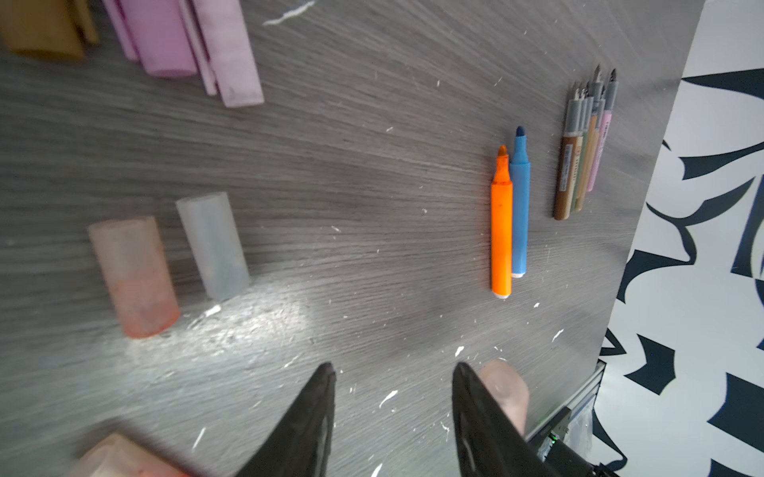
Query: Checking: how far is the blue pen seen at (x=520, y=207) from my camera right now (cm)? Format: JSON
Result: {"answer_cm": 21.7}
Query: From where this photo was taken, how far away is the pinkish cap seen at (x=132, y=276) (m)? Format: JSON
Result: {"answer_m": 0.086}
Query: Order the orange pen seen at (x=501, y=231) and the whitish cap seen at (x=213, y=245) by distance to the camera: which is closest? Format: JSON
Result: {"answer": "whitish cap"}
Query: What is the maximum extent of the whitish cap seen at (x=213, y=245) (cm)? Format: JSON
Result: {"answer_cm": 3.9}
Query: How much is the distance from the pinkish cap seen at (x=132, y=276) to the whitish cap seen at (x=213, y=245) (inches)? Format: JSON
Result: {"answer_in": 0.9}
